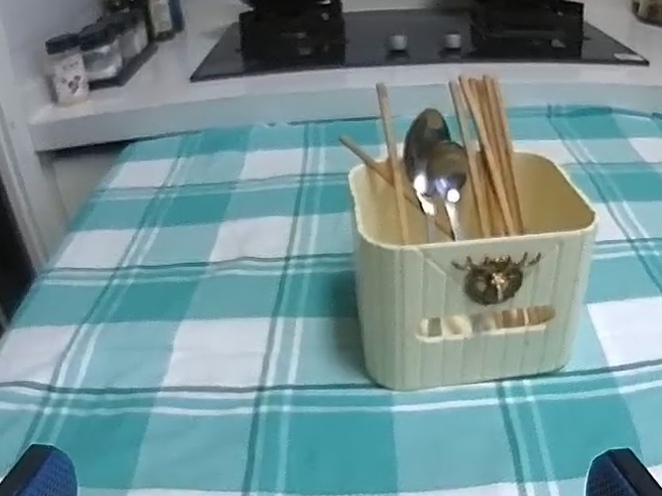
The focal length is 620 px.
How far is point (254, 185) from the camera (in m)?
0.721
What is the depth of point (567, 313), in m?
0.401
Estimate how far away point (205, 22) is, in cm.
128.5
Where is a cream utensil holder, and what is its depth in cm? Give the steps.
Position in the image: (423, 330)
Edges: (356, 280), (589, 261)
Size in pixels = √((589 - 356)² + (280 - 261)²) = 234 px
True size ≈ 15.5 cm
Distance = focal length · true size / size in pixels = 620 · 15.5 / 234 = 41.1 cm
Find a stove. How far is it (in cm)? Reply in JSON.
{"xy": [324, 35], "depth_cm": 100.3}
